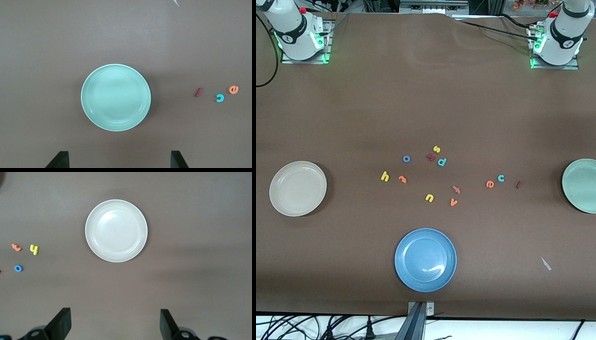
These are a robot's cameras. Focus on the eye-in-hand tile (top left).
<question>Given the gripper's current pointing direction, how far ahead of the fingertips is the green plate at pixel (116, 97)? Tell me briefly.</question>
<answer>Approximately 34.5 cm.</answer>
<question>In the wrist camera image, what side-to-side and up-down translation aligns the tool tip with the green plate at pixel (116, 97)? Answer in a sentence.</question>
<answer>Adjust 3.4 cm left and 0.8 cm up.</answer>
